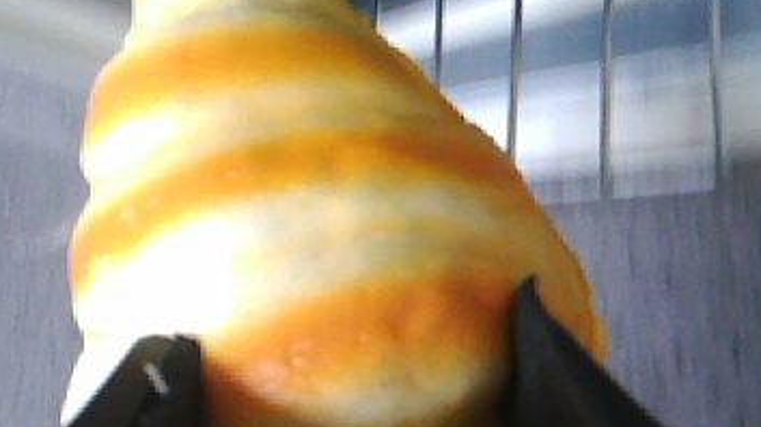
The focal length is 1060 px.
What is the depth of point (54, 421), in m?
0.500
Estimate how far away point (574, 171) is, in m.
0.297
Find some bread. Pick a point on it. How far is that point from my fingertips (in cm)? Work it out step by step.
Where the fingertips would meet: at (356, 410), depth ≈ 11.7 cm
Bread: at (300, 210), depth ≈ 10.8 cm
Ahead = object depth - fingertip depth = 10.8 - 11.7 = -0.9 cm
Right of the fingertips ≈ -0.6 cm
Down from the fingertips ≈ -2.3 cm
Distance = sqrt(ahead^2 + right^2 + down^2) = sqrt((-0.9)^2 + (-0.6)^2 + (-2.3)^2) = 2.5 cm
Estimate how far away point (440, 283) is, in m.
0.106
